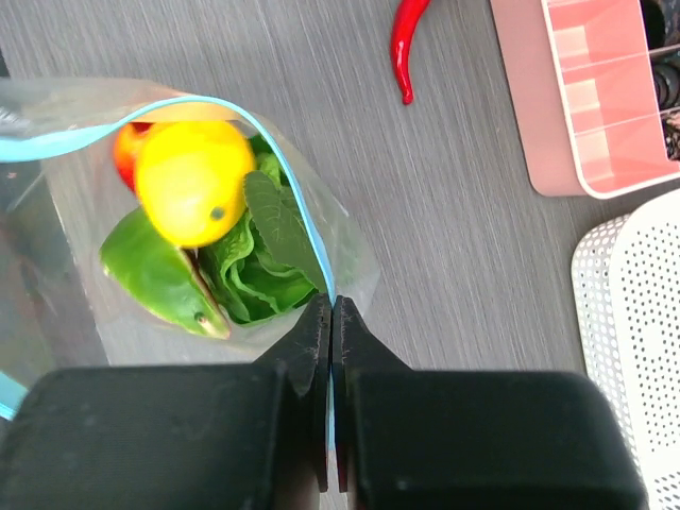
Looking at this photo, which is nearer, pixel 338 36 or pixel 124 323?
pixel 124 323

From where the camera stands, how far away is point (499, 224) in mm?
447

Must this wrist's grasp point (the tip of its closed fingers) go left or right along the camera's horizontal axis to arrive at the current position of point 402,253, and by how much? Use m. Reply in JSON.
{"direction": "right", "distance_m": 0.065}

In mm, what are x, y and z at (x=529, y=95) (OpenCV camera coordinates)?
(186, -158, 409)

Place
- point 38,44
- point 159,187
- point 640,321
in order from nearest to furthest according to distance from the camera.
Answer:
point 159,187 → point 38,44 → point 640,321

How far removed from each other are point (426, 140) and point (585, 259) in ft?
0.685

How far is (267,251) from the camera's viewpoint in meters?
0.222

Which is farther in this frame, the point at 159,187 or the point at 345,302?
the point at 159,187

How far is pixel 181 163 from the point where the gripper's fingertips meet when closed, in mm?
108

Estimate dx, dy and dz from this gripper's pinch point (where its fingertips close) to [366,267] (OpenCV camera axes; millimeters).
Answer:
(27, -5, 264)

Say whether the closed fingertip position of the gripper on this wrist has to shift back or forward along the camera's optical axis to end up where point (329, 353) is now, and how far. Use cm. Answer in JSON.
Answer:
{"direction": "back", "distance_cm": 5.7}

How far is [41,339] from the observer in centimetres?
36.4

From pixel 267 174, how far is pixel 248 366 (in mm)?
188

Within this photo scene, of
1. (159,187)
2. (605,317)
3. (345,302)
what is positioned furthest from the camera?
(605,317)

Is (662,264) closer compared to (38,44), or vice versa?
(38,44)

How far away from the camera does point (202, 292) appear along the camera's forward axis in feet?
0.702

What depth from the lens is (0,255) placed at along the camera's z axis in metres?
0.354

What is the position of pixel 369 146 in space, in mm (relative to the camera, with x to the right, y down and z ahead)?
(28, -108, 415)

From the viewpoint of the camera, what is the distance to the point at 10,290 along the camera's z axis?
0.356m

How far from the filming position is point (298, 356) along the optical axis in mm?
88

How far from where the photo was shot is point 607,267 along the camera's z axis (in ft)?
1.291

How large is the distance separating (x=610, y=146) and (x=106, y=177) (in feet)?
1.711

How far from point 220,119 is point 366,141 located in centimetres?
23.0

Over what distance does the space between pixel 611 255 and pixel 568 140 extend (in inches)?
4.56

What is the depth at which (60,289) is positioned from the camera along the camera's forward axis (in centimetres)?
36.6

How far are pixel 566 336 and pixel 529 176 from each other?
7.33 inches

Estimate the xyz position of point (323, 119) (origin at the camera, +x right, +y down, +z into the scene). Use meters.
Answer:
(-0.018, -0.131, 0.404)
